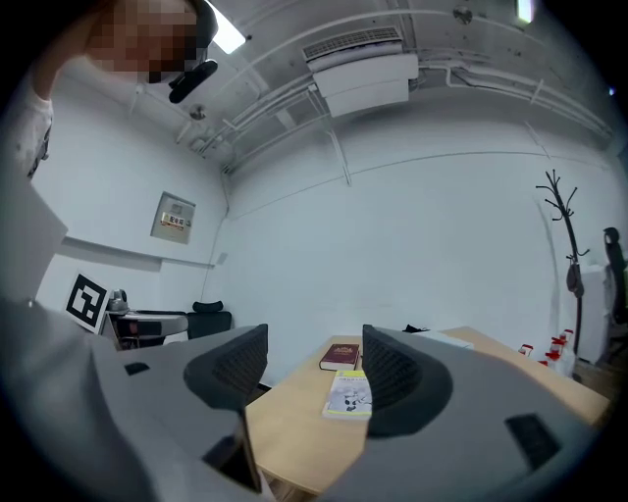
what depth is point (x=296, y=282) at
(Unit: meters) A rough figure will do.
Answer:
1.28 m or so.
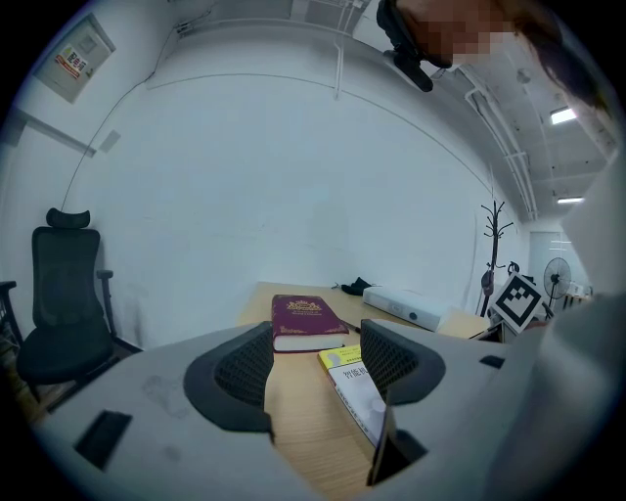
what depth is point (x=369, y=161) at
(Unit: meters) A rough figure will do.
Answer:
0.82 m or so.
